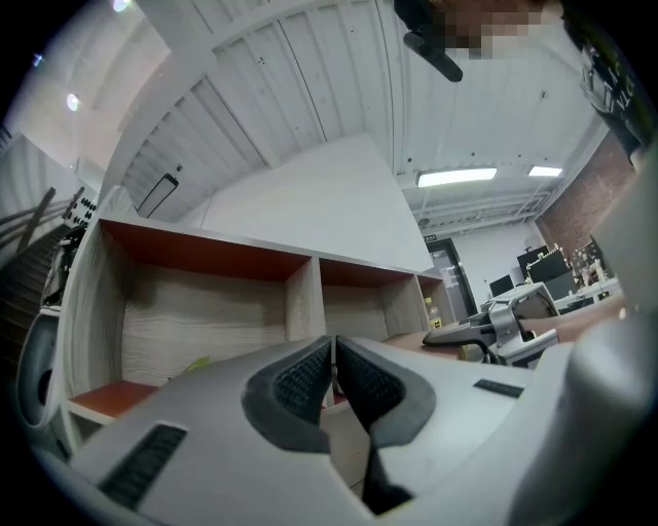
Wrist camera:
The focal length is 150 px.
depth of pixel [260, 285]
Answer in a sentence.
Pixel [260, 285] sits about 0.9 feet away.
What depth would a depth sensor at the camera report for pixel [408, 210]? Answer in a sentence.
It's about 2.8 feet away.
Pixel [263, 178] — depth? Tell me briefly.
Maybe 4.7 feet.
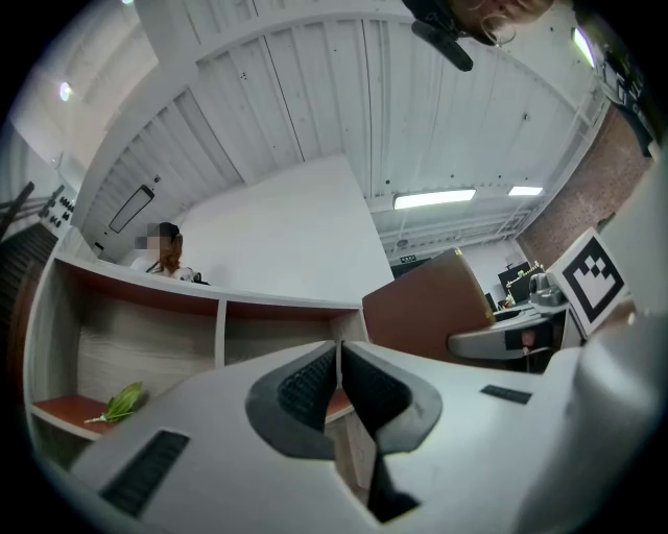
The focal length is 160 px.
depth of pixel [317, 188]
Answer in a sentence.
Pixel [317, 188] sits about 3.9 feet away.
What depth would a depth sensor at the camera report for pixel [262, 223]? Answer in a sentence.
It's about 3.6 feet away.
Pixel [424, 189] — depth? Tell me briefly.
Maybe 6.6 feet.
